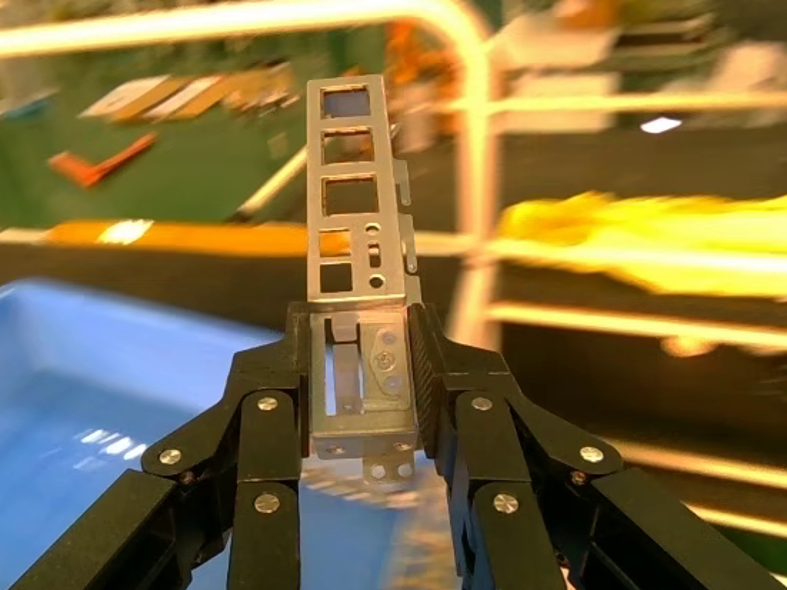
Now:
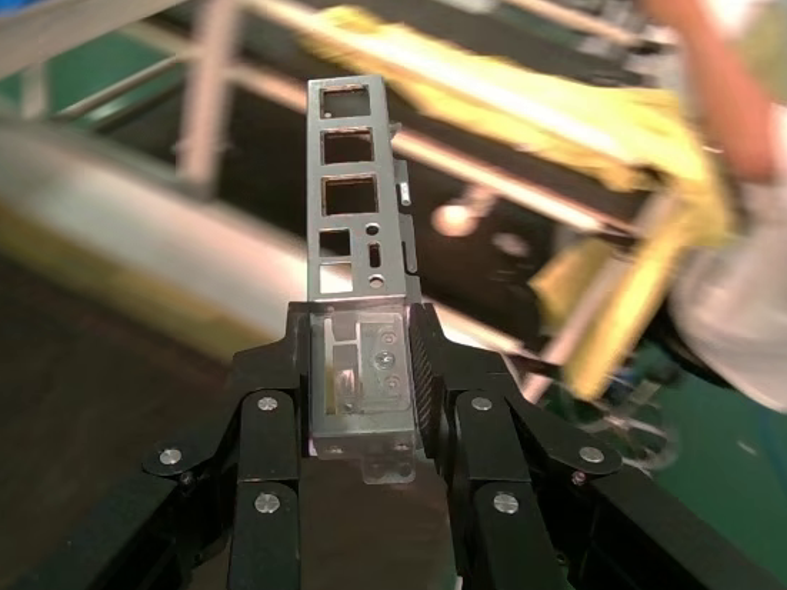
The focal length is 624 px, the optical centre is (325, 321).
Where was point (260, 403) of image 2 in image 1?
on the gripper
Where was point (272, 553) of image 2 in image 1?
on the gripper
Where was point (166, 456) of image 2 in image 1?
on the gripper
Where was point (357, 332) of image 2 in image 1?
moved
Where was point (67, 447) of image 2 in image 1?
out of view
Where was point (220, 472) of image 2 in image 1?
on the gripper
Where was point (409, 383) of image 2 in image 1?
moved
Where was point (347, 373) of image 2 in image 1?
moved
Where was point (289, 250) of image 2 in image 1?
hidden
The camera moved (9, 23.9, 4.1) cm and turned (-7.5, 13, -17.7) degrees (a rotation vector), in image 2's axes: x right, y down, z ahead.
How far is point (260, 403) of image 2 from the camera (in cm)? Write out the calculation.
In image 1: it moves with the camera, so can't triangulate
Depth by eye ≈ 12.1 cm
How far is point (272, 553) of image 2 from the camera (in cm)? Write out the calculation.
In image 1: it moves with the camera, so can't triangulate
Depth by eye ≈ 8.6 cm
